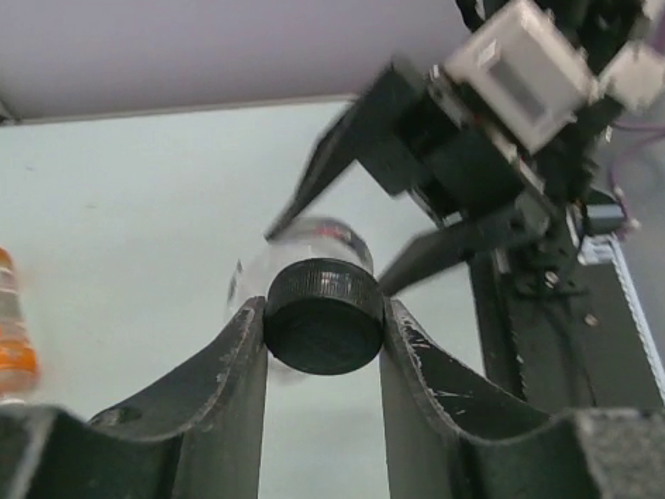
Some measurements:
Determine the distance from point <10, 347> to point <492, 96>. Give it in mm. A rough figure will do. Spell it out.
Five hundred fourteen millimetres

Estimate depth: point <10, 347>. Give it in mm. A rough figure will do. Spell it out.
Five hundred thirty-four millimetres

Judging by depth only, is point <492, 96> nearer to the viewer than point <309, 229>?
Yes

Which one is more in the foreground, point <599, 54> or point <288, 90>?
Point <599, 54>

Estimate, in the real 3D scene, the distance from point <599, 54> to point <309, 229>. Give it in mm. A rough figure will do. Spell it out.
Two hundred four millimetres

